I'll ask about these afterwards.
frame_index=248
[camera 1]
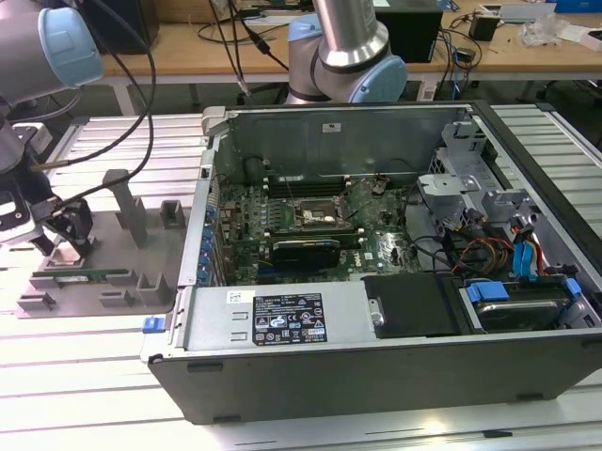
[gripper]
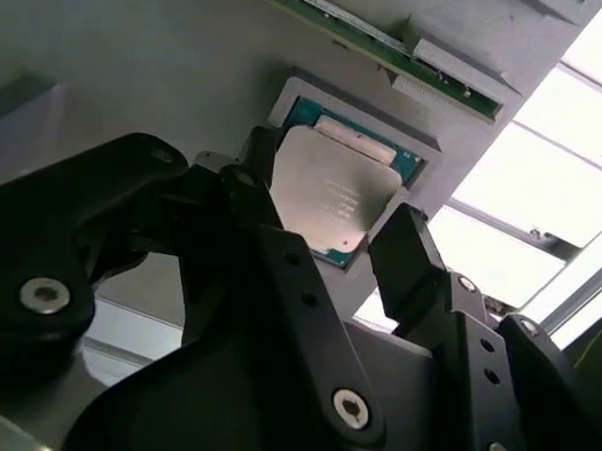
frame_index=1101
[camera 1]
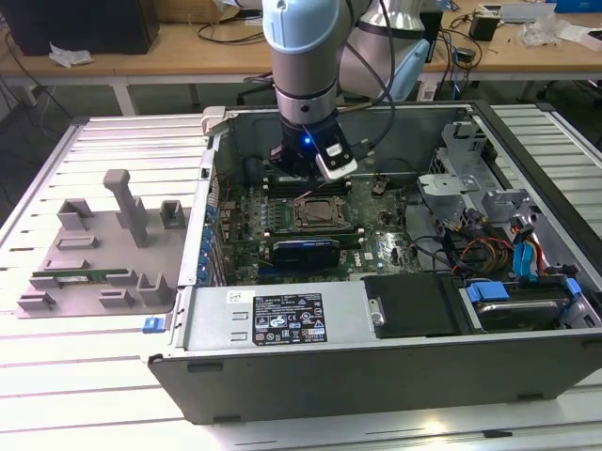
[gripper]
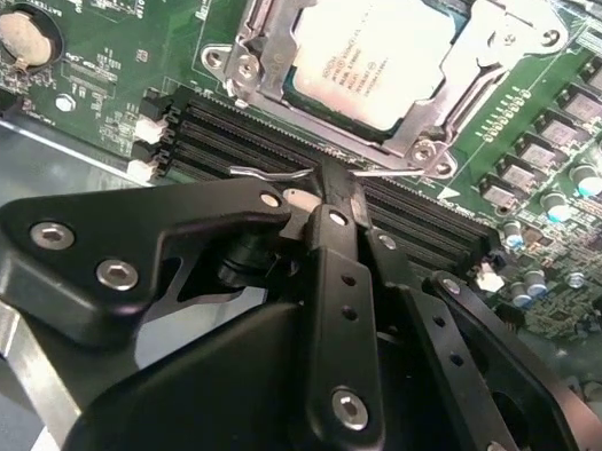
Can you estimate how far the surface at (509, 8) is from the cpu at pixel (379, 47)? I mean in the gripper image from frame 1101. 4.0 centimeters
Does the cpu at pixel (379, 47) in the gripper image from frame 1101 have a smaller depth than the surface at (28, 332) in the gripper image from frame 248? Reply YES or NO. NO
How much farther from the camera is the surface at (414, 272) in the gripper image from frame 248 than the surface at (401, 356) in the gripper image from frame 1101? 3.9 centimeters
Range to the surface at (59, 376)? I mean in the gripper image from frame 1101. 6.5 centimeters
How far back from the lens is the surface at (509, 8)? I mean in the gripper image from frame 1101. 13.2 centimeters
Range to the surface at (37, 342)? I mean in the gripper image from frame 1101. 6.8 centimeters
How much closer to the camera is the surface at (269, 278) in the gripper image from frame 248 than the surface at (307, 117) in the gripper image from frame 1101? 8.3 centimeters
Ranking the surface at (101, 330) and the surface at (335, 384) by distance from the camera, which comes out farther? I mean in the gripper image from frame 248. the surface at (101, 330)
